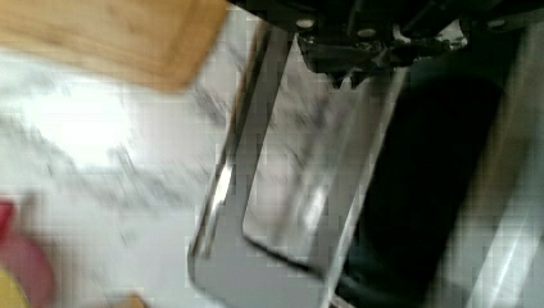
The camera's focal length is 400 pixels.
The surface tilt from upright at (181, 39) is 88°.
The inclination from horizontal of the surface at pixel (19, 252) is 86°.
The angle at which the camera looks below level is 75°.
